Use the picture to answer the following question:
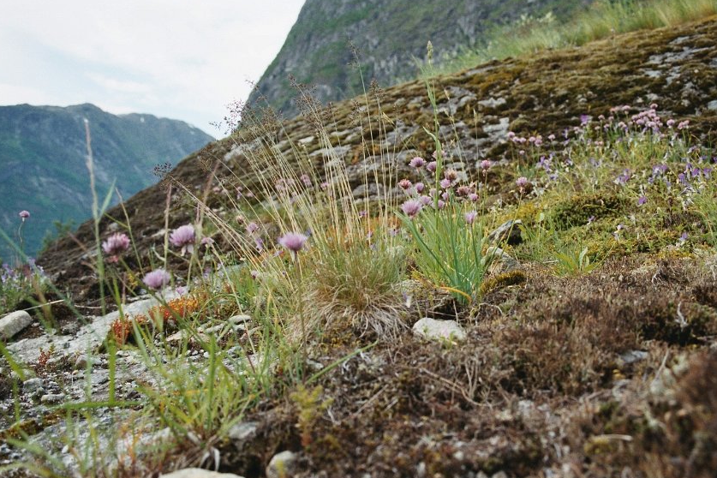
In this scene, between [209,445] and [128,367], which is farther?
[128,367]

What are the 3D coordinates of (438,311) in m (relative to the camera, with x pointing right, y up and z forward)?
(0.53, -0.48, 2.72)

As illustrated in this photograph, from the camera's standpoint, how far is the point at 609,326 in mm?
2007

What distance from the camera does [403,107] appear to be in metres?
8.36

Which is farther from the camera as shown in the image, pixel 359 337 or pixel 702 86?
pixel 702 86

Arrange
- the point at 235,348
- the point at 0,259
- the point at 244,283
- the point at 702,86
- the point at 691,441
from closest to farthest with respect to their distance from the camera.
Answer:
the point at 691,441 < the point at 235,348 < the point at 244,283 < the point at 702,86 < the point at 0,259

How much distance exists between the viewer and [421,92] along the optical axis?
9112 millimetres

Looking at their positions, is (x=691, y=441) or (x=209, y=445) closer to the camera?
(x=691, y=441)

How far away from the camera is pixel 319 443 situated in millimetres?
1686

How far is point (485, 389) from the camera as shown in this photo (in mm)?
1855

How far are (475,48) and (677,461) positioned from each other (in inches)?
603

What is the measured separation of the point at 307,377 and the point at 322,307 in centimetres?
64

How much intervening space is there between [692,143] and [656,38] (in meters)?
4.16

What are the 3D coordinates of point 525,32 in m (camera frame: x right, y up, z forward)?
(4.95, 6.10, 12.05)

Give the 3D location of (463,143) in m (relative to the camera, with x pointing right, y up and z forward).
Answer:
(1.78, 1.63, 6.99)

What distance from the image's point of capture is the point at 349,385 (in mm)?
2042

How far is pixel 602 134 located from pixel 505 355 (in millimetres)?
5813

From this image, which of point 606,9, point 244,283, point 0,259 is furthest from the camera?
point 606,9

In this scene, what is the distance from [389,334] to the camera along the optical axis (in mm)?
2422

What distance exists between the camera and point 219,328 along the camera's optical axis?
3536 mm

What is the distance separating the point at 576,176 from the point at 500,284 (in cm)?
321

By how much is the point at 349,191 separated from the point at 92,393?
2265mm

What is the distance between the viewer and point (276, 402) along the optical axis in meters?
1.93
